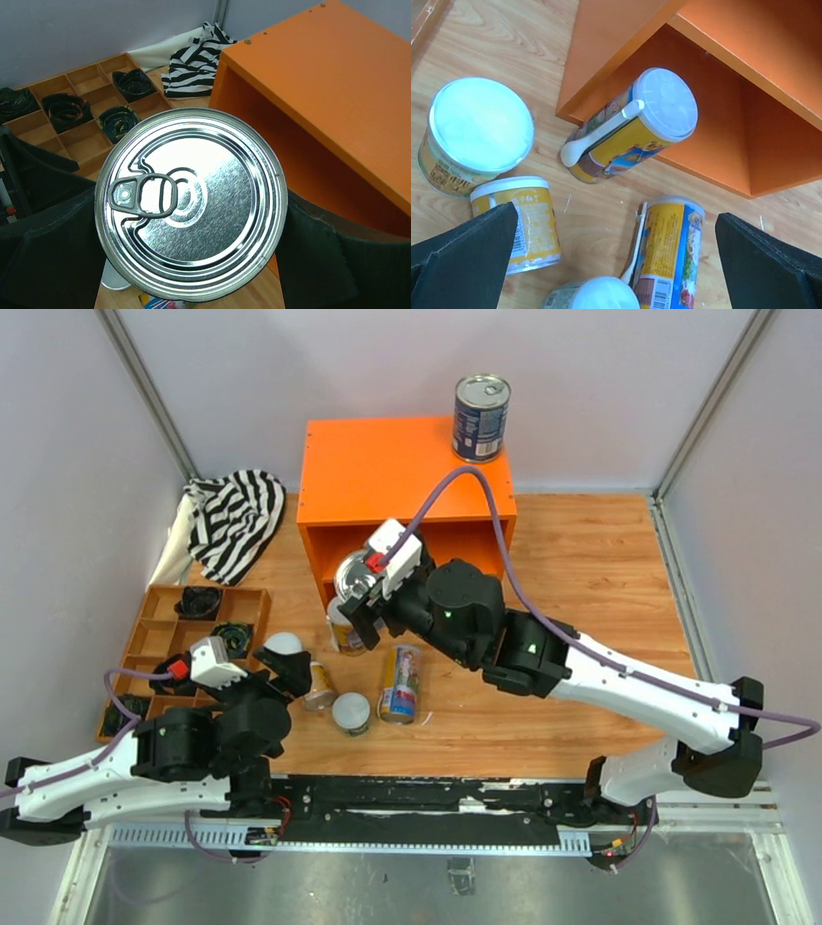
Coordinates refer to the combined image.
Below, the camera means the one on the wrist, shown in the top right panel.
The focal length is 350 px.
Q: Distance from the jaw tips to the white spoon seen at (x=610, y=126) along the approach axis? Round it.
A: That'd be 0.15 metres.
